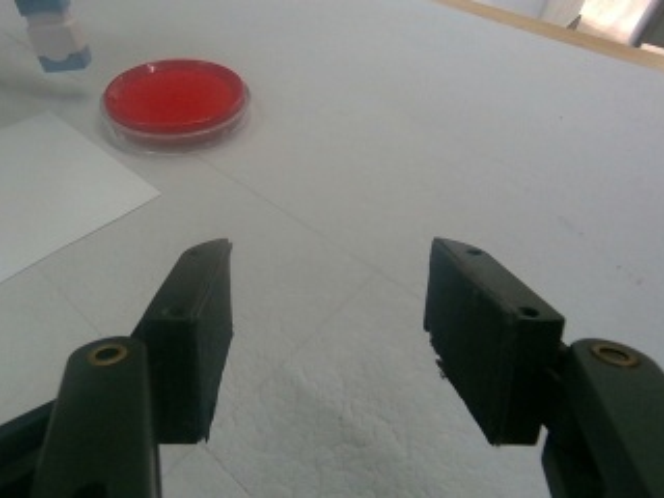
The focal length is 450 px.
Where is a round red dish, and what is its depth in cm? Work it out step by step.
Pixel: (175, 100)
Opposite edges: (102, 103), (245, 103)
Apparent size = 245 − 102 = 143 px
Physical size ≈ 7.4 cm
Depth = focal length × physical size ÷ apparent size = 450 × 7.4 ÷ 143 = 23.3 cm
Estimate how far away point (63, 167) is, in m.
0.219
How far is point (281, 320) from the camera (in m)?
0.163
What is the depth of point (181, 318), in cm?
7.0
